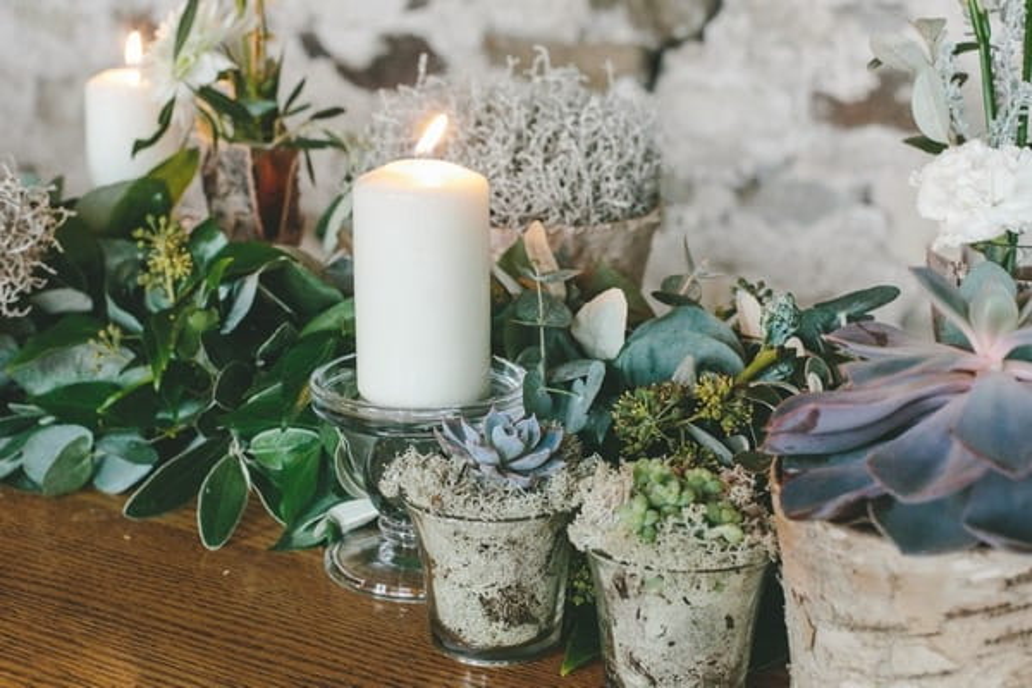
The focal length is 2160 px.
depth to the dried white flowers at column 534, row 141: 130 centimetres
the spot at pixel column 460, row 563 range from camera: 103 centimetres
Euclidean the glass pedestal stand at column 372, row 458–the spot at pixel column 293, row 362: 11 centimetres
